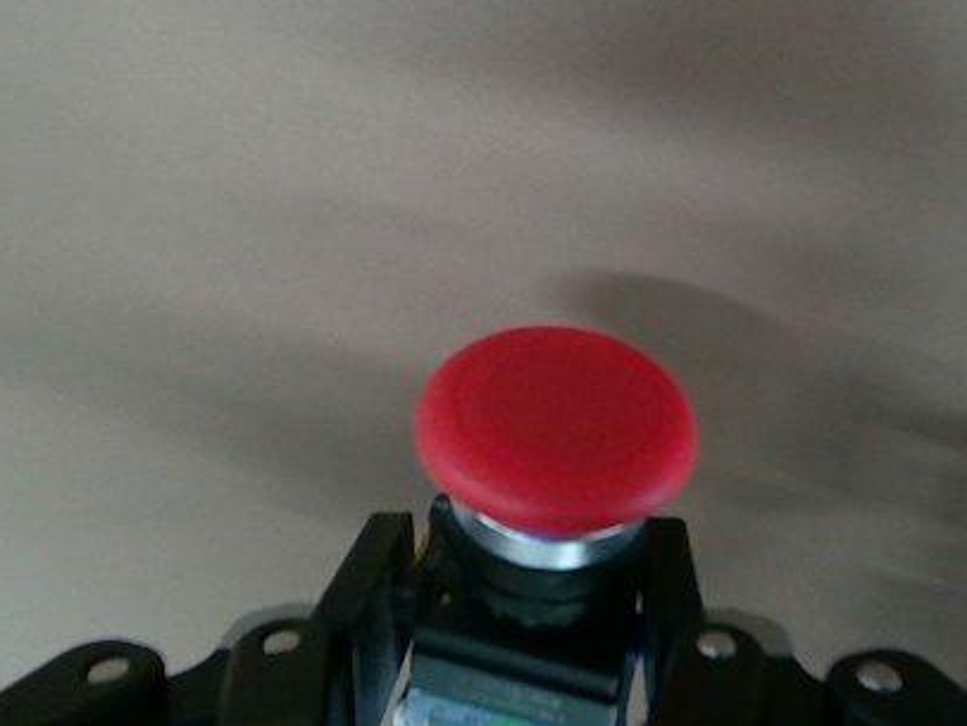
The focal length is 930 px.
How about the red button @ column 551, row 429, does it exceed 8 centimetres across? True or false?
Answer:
False.
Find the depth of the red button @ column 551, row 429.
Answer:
13 centimetres.
